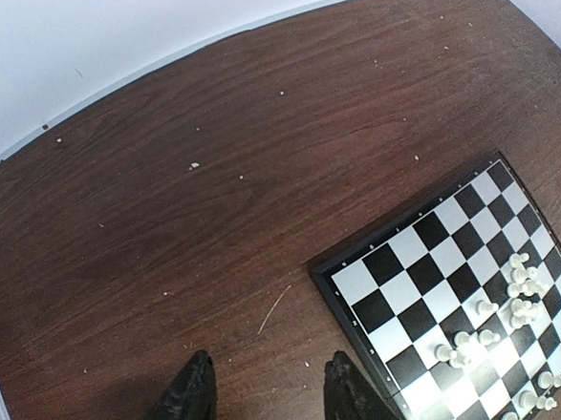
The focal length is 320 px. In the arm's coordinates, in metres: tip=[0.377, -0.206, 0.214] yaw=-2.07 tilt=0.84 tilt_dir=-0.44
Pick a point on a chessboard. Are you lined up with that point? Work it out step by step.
Chessboard: pixel (403, 290)
Going straight down, the gripper lands at: (283, 344)
Error right in the image ≈ 0.113 m
Error up in the image ≈ 0.046 m
Image right, in the arm's axes = (cos(yaw), sin(yaw)) = (cos(-2.07), sin(-2.07)) = (-0.479, -0.878)
Image up, in the arm's axes = (-sin(yaw), cos(yaw)) = (0.878, -0.479)
Move = error right × image right + error up × image up = 0.113 × (-0.479, -0.878) + 0.046 × (0.878, -0.479) = (-0.014, -0.121) m
Target = tip + move = (0.377, -0.206) + (-0.014, -0.121) = (0.363, -0.327) m
Distance to move = √((-0.014)² + (-0.121)²) = 0.122 m
Lined up (within 0.02 m)? 0.122 ≥ 0.02, so no
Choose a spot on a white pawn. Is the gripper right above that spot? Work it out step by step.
White pawn: pixel (485, 307)
Going straight down, the gripper lands at: (283, 344)
Error right in the image ≈ 0.204 m
Error up in the image ≈ 0.019 m
Image right, in the arm's axes = (cos(yaw), sin(yaw)) = (cos(-2.07), sin(-2.07)) = (-0.479, -0.878)
Image up, in the arm's axes = (-sin(yaw), cos(yaw)) = (0.878, -0.479)
Move = error right × image right + error up × image up = 0.204 × (-0.479, -0.878) + 0.019 × (0.878, -0.479) = (-0.081, -0.188) m
Target = tip + move = (0.377, -0.206) + (-0.081, -0.188) = (0.296, -0.394) m
Distance to move = √((-0.081)² + (-0.188)²) = 0.205 m
Lined up (within 0.02 m)? 0.205 ≥ 0.02, so no
